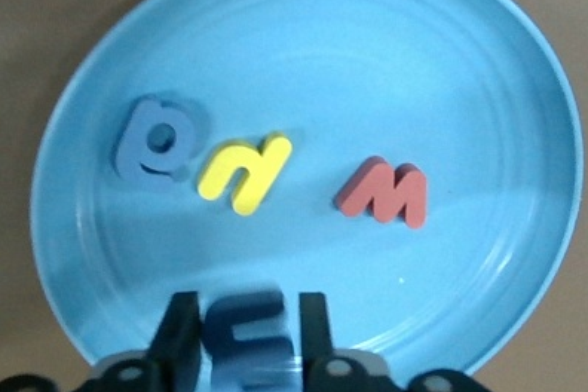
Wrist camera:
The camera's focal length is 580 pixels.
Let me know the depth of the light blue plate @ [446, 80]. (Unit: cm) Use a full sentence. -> The light blue plate @ [446, 80] is at a depth of 21.3 centimetres.
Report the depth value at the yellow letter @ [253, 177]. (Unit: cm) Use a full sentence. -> Seen from the camera, the yellow letter @ [253, 177] lies at a depth of 20.6 centimetres.
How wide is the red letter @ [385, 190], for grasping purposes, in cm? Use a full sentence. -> The real width of the red letter @ [385, 190] is roughly 2.3 centimetres.
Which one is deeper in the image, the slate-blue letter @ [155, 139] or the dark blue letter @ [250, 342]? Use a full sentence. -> Seen from the camera, of the dark blue letter @ [250, 342] and the slate-blue letter @ [155, 139] the further one is the slate-blue letter.
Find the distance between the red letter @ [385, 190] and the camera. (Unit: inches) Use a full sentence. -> The red letter @ [385, 190] appears at a camera distance of 8.6 inches.
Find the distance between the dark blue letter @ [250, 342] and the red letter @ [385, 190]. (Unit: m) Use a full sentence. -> The distance of the dark blue letter @ [250, 342] from the red letter @ [385, 190] is about 0.085 metres.
